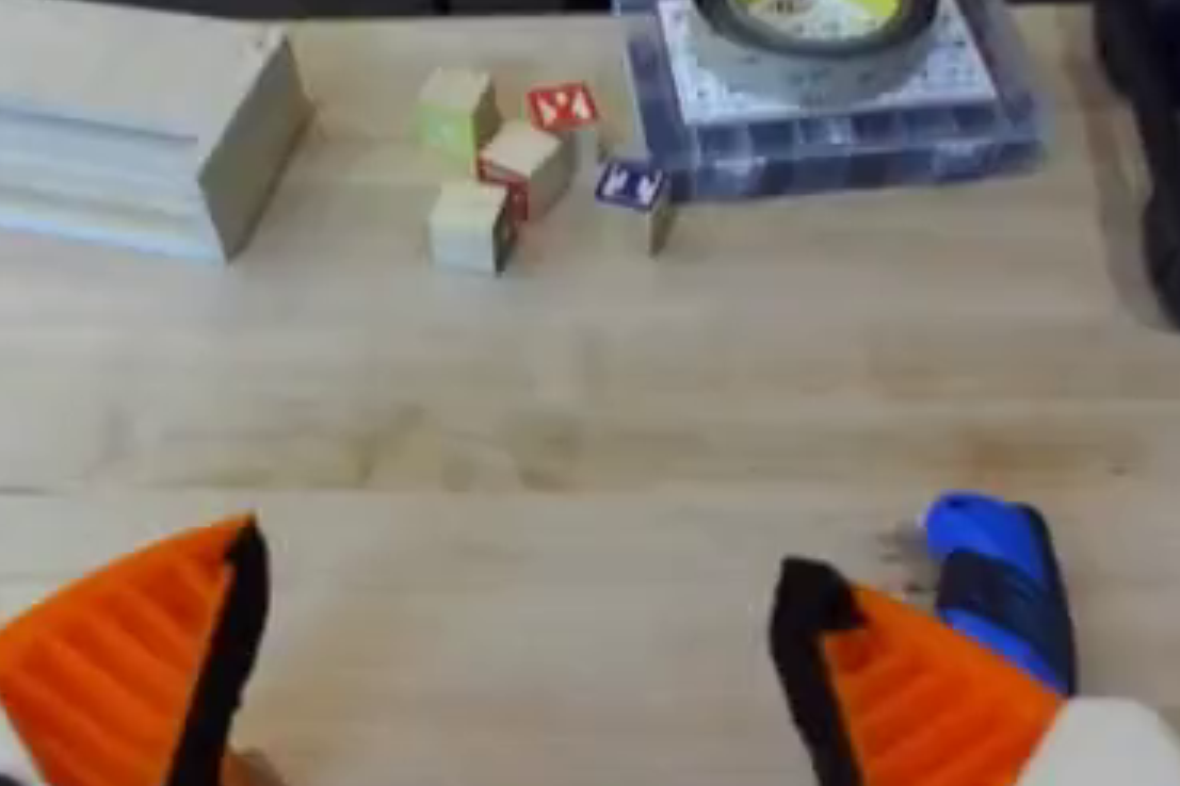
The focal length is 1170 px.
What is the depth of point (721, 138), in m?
0.54
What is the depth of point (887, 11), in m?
0.55
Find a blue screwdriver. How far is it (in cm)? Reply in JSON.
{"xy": [999, 579], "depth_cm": 41.2}
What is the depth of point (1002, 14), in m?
0.58
